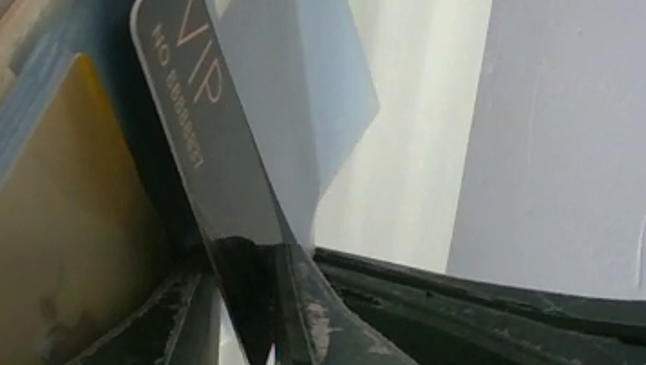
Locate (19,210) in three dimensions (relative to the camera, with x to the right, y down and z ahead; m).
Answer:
(-0.038, 0.004, 0.095)

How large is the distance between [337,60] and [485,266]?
47.8cm

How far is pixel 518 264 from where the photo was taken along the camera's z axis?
62.9cm

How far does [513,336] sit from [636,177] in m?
0.473

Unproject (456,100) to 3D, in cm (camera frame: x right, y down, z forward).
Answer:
(7.6, -4.8, 46.1)

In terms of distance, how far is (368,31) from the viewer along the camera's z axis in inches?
9.71

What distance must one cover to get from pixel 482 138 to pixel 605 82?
96 millimetres

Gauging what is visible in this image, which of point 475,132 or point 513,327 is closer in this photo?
point 513,327

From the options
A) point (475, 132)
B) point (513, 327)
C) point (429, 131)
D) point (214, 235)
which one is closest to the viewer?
point (214, 235)

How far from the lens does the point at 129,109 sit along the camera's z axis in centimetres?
11.4

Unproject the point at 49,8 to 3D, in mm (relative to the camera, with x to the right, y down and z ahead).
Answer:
(-34, -22, 93)

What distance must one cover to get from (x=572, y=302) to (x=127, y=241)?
0.311ft

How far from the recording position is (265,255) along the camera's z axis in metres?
0.153

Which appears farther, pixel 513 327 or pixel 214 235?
pixel 513 327

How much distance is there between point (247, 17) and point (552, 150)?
19.82 inches

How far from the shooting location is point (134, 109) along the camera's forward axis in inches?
4.54

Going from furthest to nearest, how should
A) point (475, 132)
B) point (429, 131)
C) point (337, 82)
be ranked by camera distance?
point (475, 132)
point (429, 131)
point (337, 82)

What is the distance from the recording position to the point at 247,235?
14.4 cm

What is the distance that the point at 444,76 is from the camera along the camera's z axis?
409 millimetres

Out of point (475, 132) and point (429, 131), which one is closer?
point (429, 131)

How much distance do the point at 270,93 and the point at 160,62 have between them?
1.71 inches

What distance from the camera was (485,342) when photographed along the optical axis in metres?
0.154

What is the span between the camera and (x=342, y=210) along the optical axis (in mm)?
259
